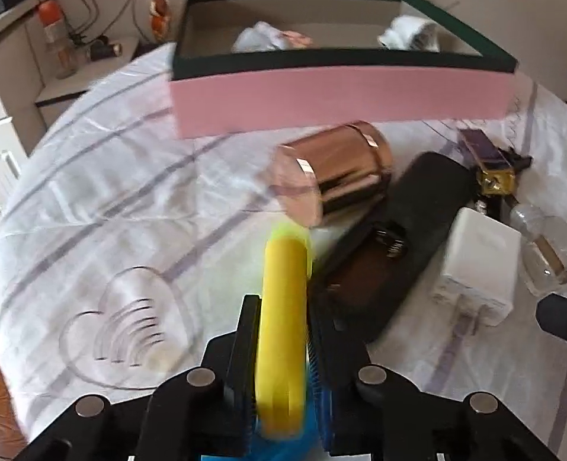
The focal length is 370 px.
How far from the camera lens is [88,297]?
15.7 centimetres

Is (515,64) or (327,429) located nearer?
(327,429)

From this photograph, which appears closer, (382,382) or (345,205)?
(382,382)

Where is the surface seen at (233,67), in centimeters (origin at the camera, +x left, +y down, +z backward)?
(3.2, -10.3, -21.4)

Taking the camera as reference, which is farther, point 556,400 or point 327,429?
point 556,400

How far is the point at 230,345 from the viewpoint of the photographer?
0.292ft

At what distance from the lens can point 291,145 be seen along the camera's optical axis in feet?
0.57

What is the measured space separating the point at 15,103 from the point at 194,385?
1066 mm

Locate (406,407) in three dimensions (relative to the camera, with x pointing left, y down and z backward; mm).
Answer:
(-25, 36, -65)

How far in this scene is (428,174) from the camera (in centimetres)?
20.9

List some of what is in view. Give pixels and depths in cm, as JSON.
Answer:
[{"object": "black case", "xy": [394, 237], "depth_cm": 17.1}, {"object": "white charger block", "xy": [480, 267], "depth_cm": 15.1}, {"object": "rose-gold cylinder tin", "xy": [333, 181], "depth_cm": 16.9}, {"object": "round desk", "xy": [101, 190], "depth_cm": 20.4}, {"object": "large open box", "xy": [343, 101], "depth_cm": 24.4}, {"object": "yellow highlighter", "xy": [285, 320], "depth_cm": 9.7}]

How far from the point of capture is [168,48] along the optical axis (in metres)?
0.35

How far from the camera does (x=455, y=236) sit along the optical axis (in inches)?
6.47

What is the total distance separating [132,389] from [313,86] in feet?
0.68

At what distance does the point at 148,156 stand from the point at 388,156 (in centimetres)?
15.1

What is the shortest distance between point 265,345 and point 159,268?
3.69 inches

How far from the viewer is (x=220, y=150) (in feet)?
0.76

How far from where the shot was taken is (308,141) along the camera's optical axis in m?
0.17
